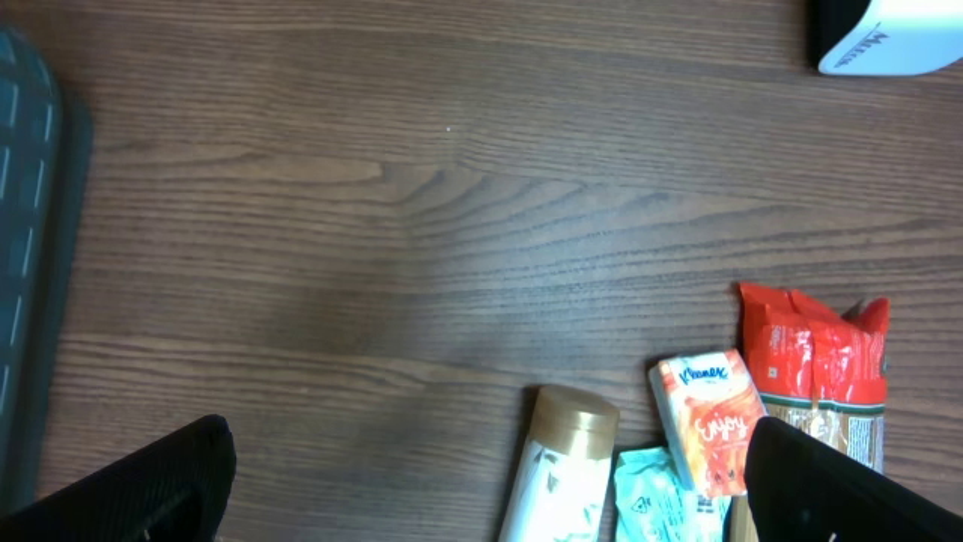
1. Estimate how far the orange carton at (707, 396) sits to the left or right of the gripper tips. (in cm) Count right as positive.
13.0
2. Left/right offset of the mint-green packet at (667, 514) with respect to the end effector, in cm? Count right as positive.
10.7
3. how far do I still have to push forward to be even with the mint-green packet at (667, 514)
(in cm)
11.9
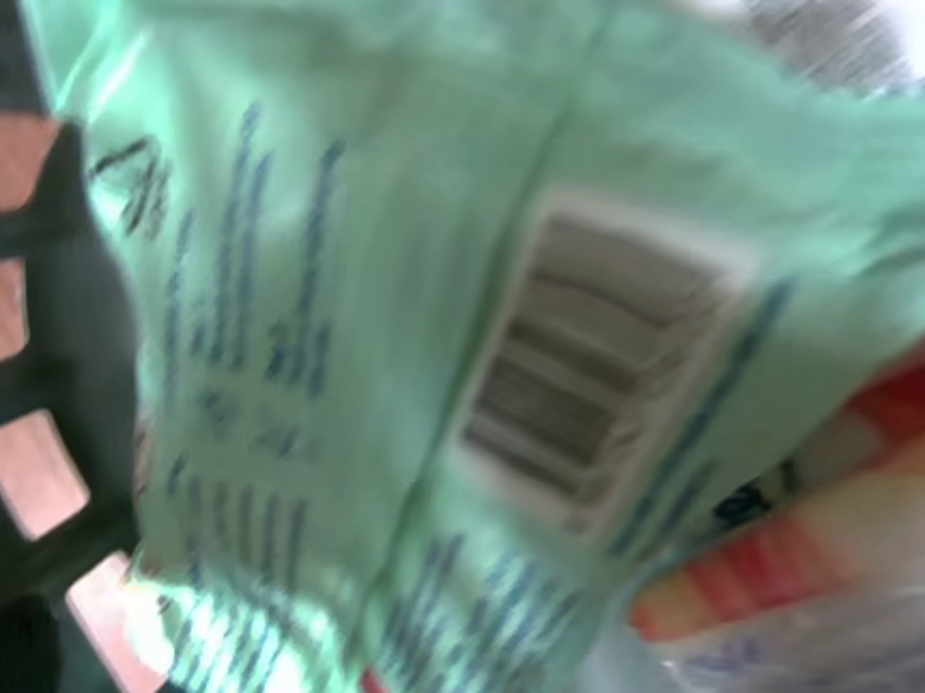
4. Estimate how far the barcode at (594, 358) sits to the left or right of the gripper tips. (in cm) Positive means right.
1.5
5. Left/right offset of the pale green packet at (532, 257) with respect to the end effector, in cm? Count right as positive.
1.0
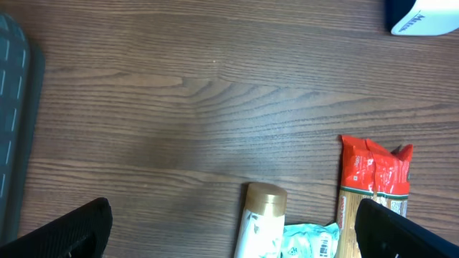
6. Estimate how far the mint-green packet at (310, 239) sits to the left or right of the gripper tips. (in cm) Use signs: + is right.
9.8
